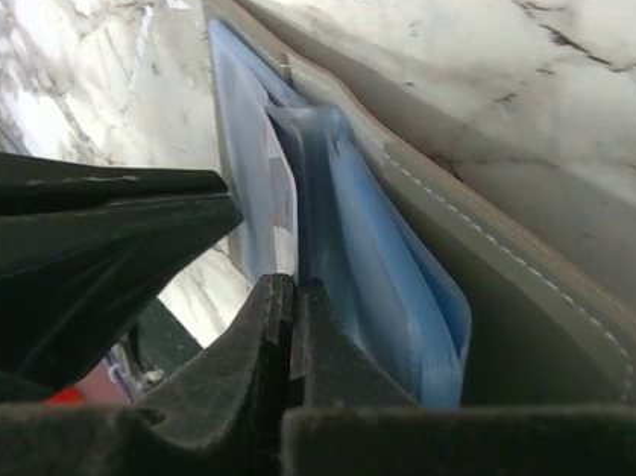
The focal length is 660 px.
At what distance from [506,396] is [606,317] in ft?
0.099

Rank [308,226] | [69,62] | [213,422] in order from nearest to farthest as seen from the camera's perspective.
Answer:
[213,422], [308,226], [69,62]

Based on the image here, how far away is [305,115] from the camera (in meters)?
0.139

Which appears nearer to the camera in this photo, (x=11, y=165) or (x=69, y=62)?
(x=11, y=165)

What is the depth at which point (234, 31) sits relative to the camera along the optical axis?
0.587 ft

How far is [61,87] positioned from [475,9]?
1.087 ft

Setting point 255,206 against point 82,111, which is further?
point 82,111

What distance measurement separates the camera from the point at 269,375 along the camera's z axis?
0.092 m

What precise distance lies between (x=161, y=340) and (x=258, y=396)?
33.1 cm

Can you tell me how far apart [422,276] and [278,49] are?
74 millimetres

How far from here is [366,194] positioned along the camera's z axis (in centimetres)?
12.6

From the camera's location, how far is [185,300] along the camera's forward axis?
32.8 cm

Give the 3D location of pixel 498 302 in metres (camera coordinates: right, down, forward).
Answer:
(0.032, 0.011, 0.119)

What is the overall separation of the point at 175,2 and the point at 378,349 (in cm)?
14.3

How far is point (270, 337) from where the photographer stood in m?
0.104

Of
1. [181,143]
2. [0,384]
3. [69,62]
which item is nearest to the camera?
[0,384]

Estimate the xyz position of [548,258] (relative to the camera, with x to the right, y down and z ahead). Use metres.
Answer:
(0.040, 0.003, 0.114)

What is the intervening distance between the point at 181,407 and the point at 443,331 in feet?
0.182

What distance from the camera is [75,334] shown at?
0.199 metres

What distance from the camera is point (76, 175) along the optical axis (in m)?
0.188

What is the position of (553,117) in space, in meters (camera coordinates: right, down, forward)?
(0.039, -0.020, 0.109)

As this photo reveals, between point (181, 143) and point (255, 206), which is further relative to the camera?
point (181, 143)

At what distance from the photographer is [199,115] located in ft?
0.761
